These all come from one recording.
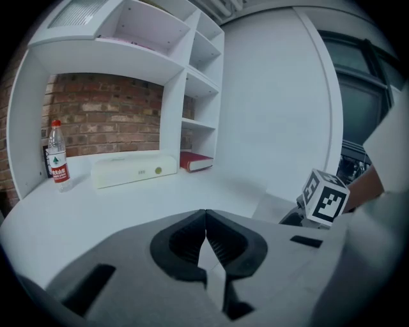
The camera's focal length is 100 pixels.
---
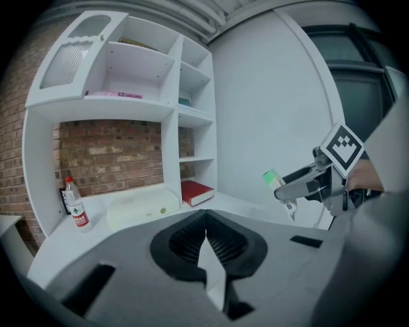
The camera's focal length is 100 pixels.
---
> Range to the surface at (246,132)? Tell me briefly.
The surface at (246,132) sits about 30.4 inches away.
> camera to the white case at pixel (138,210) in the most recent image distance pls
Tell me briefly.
I'd say 13.0 inches.
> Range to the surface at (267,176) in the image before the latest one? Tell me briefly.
Estimated at 27.5 inches.
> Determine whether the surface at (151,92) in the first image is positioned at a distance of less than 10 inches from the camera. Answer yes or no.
No.
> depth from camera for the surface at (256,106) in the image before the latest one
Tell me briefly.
Somewhere near 26.6 inches.
